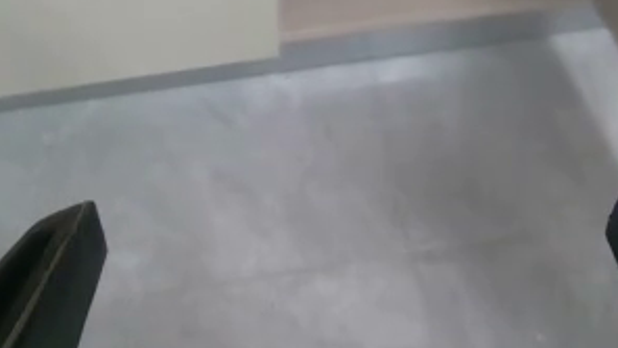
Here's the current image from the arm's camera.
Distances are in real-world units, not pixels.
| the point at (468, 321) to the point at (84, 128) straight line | 50 centimetres |
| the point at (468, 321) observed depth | 75 centimetres |
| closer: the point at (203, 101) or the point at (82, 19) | the point at (82, 19) |
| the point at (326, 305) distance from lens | 76 centimetres |
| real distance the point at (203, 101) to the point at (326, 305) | 29 centimetres |
